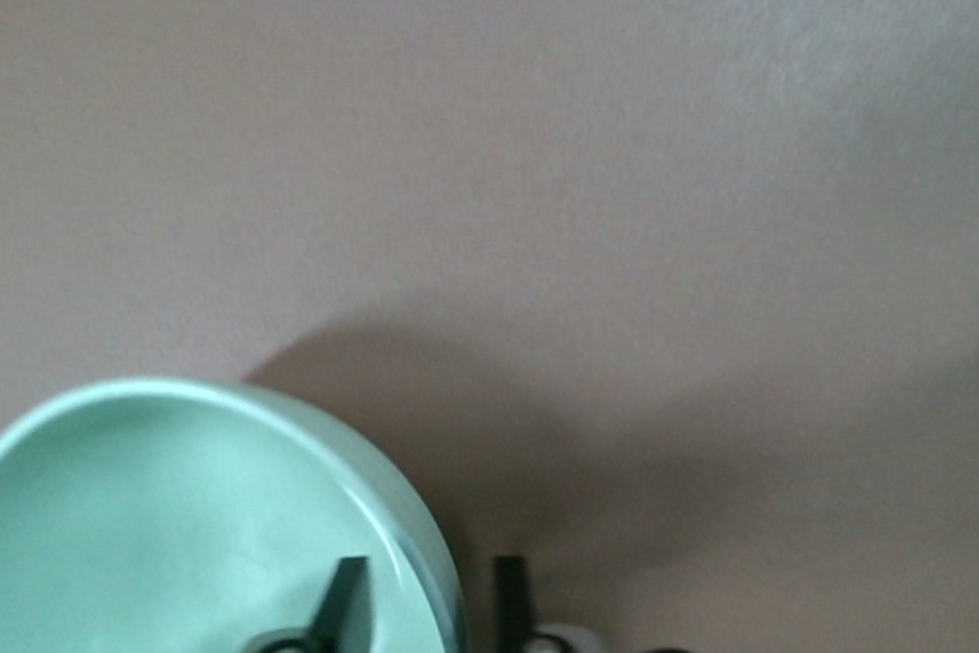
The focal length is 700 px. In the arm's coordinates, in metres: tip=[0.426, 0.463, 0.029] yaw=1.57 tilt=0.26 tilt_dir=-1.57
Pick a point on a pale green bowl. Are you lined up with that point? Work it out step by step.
Pale green bowl: at (146, 518)
Where the gripper would land: (463, 543)
Error right in the image ≈ -0.075 m
Error up in the image ≈ 0.012 m
Image right, in the arm's axes = (cos(yaw), sin(yaw)) = (cos(1.57), sin(1.57)) = (0.001, 1.000)
Image up, in the arm's axes = (-sin(yaw), cos(yaw)) = (-1.000, 0.001)
Move = error right × image right + error up × image up = -0.075 × (0.001, 1.000) + 0.012 × (-1.000, 0.001) = (-0.012, -0.075) m
Goal = tip + move = (0.426, 0.463) + (-0.012, -0.075) = (0.414, 0.388) m
Distance to move = √((-0.012)² + (-0.075)²) = 0.076 m
Lined up (within 0.02 m)? 0.076 ≥ 0.02, so no
